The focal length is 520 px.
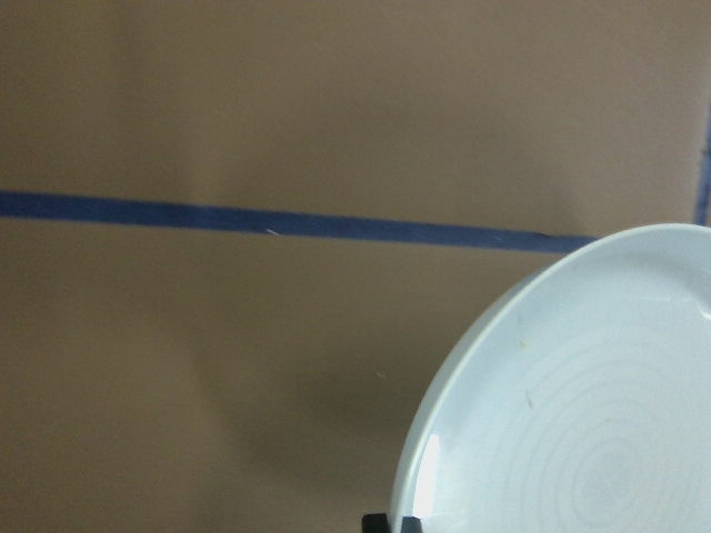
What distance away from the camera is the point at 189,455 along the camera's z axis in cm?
21.3

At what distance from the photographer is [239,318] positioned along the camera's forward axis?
212 millimetres

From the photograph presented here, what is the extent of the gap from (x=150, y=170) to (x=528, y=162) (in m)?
0.17

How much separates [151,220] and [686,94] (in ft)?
0.89

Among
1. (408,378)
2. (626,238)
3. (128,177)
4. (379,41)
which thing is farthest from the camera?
(408,378)

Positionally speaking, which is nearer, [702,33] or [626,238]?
[626,238]

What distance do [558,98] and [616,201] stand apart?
0.06 metres

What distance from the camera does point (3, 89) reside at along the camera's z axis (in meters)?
0.18

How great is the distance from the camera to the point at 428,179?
231 mm

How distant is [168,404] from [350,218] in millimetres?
107

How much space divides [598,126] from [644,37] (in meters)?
0.05

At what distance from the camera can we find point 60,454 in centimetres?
20.0

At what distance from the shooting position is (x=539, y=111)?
244mm

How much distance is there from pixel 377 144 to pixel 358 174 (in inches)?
0.61

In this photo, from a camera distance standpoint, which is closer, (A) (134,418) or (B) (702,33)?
(A) (134,418)

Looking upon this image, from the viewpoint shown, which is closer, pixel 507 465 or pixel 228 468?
pixel 507 465

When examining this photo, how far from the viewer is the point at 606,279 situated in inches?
6.71

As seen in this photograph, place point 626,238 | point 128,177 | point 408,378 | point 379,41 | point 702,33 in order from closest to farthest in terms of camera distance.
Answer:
1. point 626,238
2. point 128,177
3. point 379,41
4. point 408,378
5. point 702,33

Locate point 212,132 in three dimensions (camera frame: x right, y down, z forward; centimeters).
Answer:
(-5.6, -5.3, 20.2)

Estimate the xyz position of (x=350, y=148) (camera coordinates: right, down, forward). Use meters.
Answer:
(-0.002, -0.051, 0.218)

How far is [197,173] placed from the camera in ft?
0.66

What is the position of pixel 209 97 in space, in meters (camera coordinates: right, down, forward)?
(-0.057, -0.067, 0.200)

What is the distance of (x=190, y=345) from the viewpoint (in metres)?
0.21
